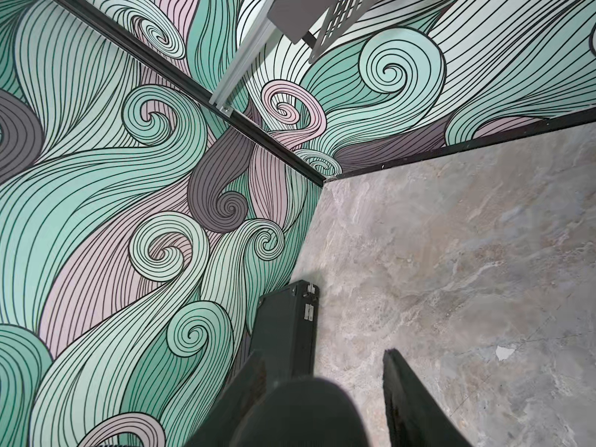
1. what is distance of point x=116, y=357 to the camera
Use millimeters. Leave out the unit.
617
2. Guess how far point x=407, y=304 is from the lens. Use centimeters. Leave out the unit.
42
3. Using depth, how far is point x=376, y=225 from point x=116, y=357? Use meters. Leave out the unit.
0.66
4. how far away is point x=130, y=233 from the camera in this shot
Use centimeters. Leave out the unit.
64
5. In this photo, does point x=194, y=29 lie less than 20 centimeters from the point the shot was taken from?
nope
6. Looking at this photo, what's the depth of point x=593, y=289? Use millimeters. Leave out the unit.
251
